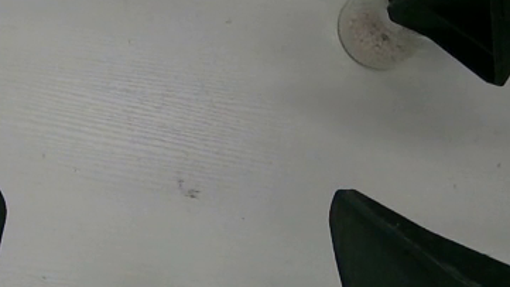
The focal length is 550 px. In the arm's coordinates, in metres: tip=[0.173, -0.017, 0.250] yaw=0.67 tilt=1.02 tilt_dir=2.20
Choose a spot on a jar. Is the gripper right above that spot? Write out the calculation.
Jar: at (373, 30)
Going straight down, the gripper lands at: (154, 205)
Gap right in the picture ≈ 0.140 m
Gap up in the picture ≈ 0.114 m
Picture right, in the arm's axes = (cos(yaw), sin(yaw)) = (cos(0.67), sin(0.67)) = (0.784, 0.621)
Picture up, in the arm's axes = (-sin(yaw), cos(yaw)) = (-0.621, 0.784)
Move = gap right · picture right + gap up · picture up = 0.140 · (0.784, 0.621) + 0.114 · (-0.621, 0.784) = (0.039, 0.176) m
Target = tip + move = (0.173, -0.017) + (0.039, 0.176) = (0.212, 0.159) m
Distance to move = √(0.039² + 0.176²) = 0.180 m
Lined up (within 0.02 m)? 0.180 ≥ 0.02, so no
